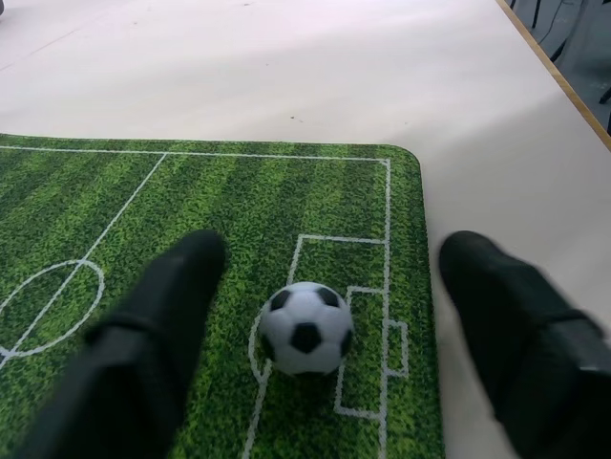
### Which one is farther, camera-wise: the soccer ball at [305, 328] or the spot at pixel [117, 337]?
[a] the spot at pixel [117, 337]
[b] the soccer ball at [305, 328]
[b] the soccer ball at [305, 328]

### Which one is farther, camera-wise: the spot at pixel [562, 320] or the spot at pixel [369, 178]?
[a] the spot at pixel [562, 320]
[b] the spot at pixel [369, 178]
[b] the spot at pixel [369, 178]

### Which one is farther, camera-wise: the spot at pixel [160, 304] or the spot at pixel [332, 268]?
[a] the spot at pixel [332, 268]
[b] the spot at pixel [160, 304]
[a] the spot at pixel [332, 268]

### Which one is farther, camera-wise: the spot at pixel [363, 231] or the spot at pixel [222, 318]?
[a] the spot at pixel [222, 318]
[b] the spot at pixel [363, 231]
[b] the spot at pixel [363, 231]

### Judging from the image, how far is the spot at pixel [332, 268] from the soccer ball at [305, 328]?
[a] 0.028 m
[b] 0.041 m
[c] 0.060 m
[b] 0.041 m

